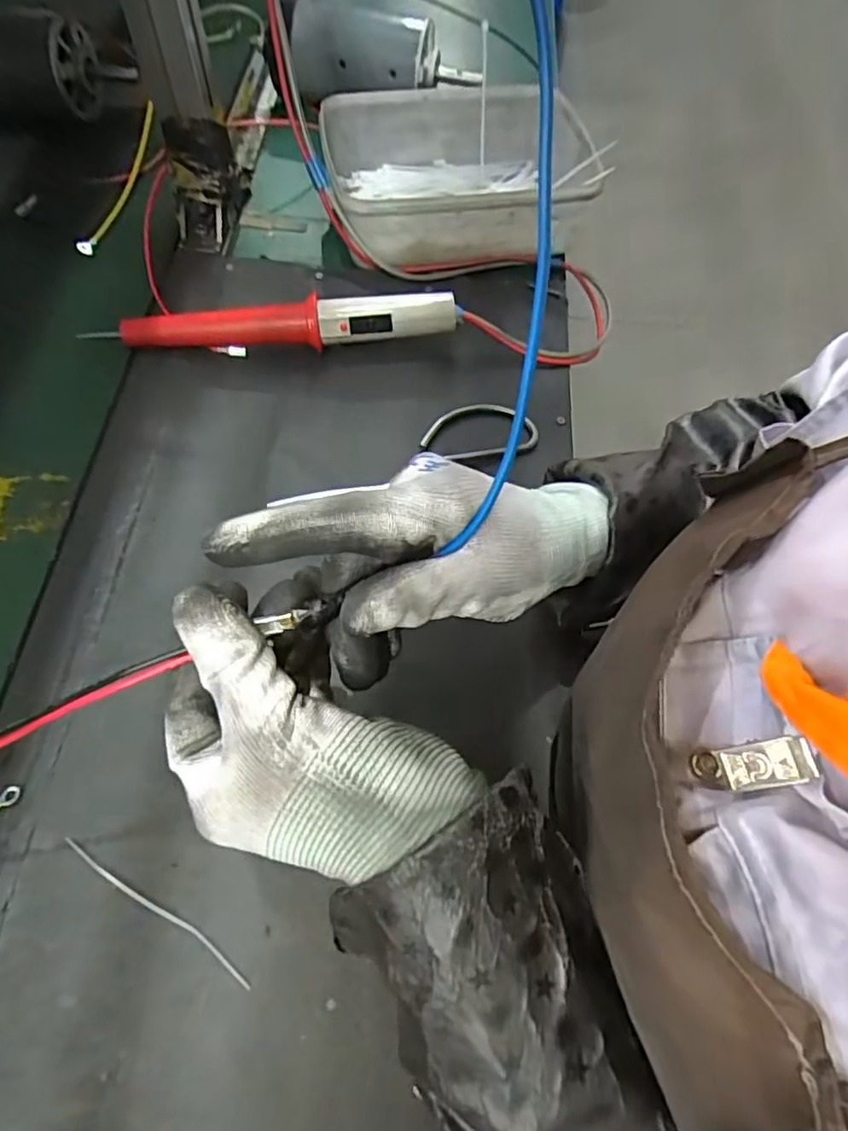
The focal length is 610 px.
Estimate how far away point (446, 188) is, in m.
0.509
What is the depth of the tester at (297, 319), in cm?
47.0
